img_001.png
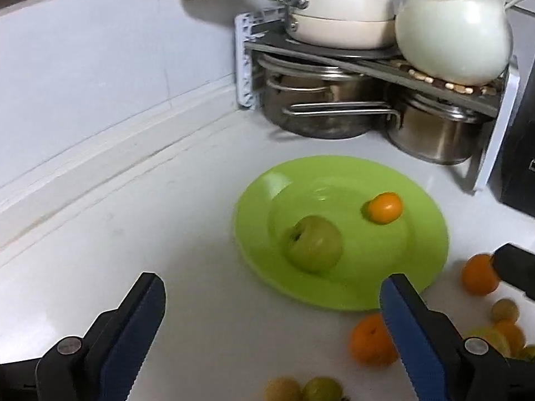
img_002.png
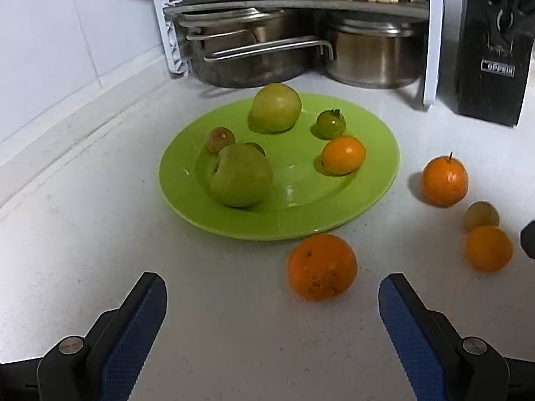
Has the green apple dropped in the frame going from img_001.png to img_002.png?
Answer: no
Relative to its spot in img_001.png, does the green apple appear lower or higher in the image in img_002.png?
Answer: higher
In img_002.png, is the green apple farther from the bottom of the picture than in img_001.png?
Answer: yes
